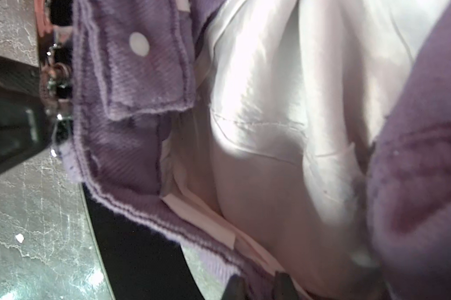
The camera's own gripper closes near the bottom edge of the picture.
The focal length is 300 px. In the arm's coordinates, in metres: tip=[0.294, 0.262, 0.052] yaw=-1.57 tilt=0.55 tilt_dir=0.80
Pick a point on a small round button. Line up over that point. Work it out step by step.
Small round button: at (138, 43)
Going straight down, the gripper lands at: (259, 295)
Error right in the picture ≈ -0.042 m
Error up in the picture ≈ 0.076 m
Picture right, in the arm's axes = (cos(yaw), sin(yaw)) = (cos(-1.57), sin(-1.57)) = (0.001, -1.000)
Picture up, in the arm's axes = (-sin(yaw), cos(yaw)) = (1.000, 0.001)
Move = error right × picture right + error up × picture up = -0.042 × (0.001, -1.000) + 0.076 × (1.000, 0.001) = (0.076, 0.042) m
Goal = tip + move = (0.294, 0.262) + (0.076, 0.042) = (0.370, 0.304) m
Length of the move = √(0.076² + 0.042²) = 0.087 m
Lined up already (within 0.02 m)? 0.087 ≥ 0.02, so no
